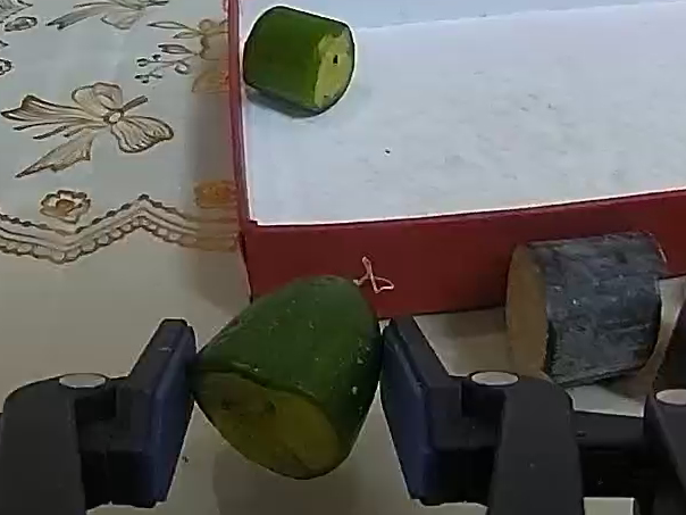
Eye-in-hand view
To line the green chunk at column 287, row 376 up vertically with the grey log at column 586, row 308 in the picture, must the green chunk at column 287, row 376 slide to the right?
Yes.
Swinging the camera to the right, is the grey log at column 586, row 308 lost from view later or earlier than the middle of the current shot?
Later.
